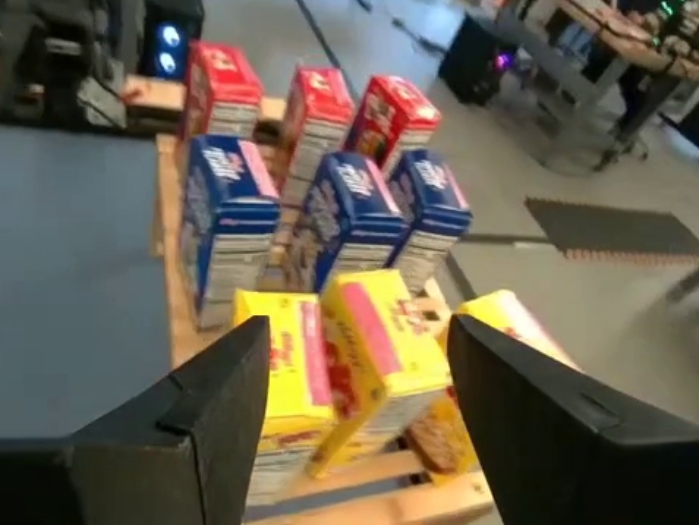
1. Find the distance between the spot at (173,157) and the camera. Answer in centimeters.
45.5
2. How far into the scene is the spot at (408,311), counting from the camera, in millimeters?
254
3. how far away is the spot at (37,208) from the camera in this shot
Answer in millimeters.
560
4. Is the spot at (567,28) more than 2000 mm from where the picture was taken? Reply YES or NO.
YES.
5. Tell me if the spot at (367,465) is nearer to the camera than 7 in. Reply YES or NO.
NO.
